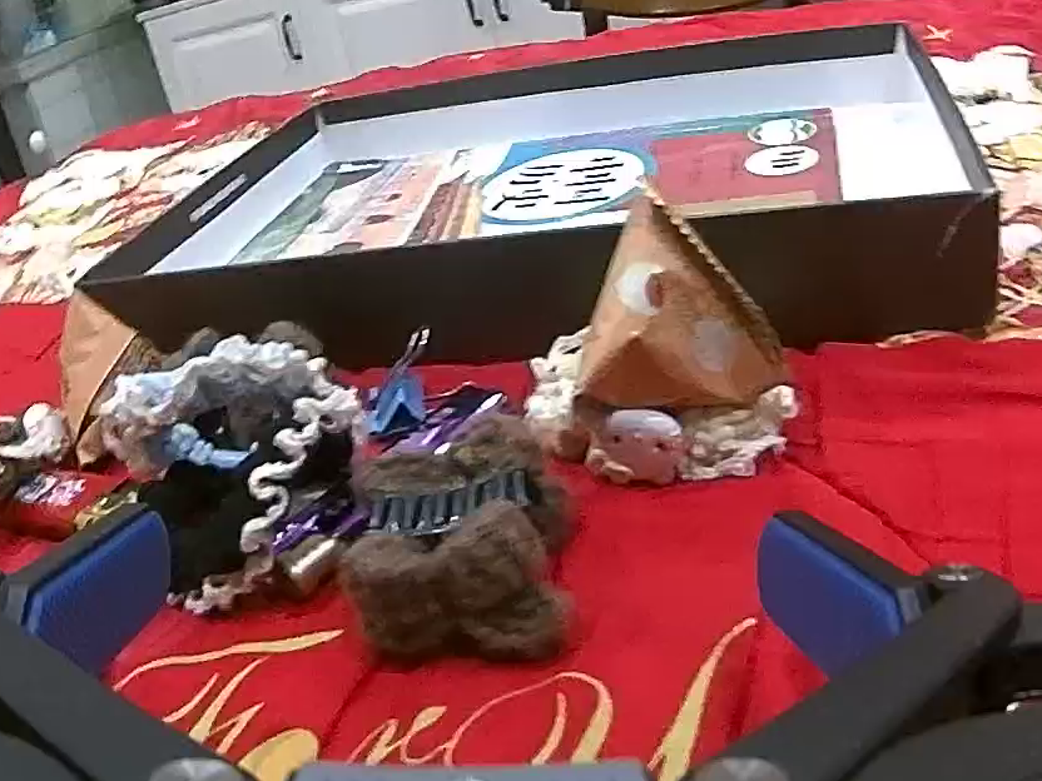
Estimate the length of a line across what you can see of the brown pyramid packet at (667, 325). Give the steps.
Physical size: about 5.5 cm
Edges: (643, 190), (683, 413)
Apparent size = sqrt((683 - 643)^2 + (413 - 190)^2) = 227 px
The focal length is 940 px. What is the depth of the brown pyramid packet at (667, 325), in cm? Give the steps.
Distance from the camera = focal length * physical size / apparent size = 940 * 5.5 / 227 = 22.8 cm
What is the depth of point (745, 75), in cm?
43.3
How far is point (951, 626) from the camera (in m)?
0.074
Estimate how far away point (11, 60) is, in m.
2.007
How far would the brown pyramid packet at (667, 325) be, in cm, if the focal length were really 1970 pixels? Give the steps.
Distance from the camera = focal length * physical size / apparent size = 1970 * 5.5 / 227 = 47.7 cm
